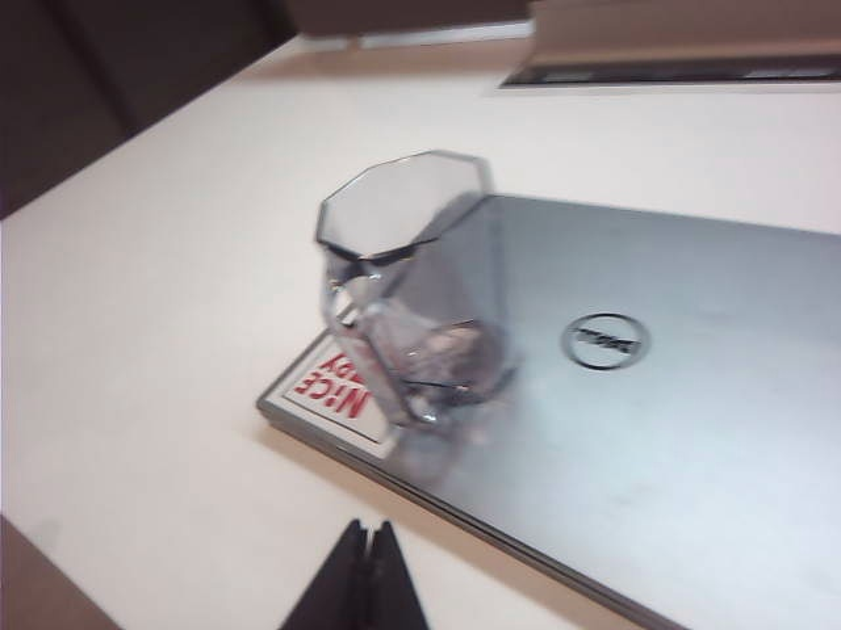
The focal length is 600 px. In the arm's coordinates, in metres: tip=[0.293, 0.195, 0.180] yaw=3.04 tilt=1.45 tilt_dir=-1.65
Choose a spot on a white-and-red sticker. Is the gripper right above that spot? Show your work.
White-and-red sticker: at (337, 387)
Spot straight below the gripper: below the image
Error right in the image ~ -0.079 m
Error up in the image ~ 0.180 m
Image right, in the arm's axes = (cos(yaw), sin(yaw)) = (cos(3.04), sin(3.04)) = (-0.995, 0.101)
Image up, in the arm's axes = (-sin(yaw), cos(yaw)) = (-0.101, -0.995)
Move = error right * image right + error up * image up = -0.079 * (-0.995, 0.101) + 0.180 * (-0.101, -0.995) = (0.060, -0.187) m
Target = tip + move = (0.293, 0.195) + (0.060, -0.187) = (0.353, 0.008) m
Length of the move = sqrt(0.060**2 + (-0.187)**2) = 0.196 m
Lined up (within 0.02 m)? 0.196 >= 0.02, so no
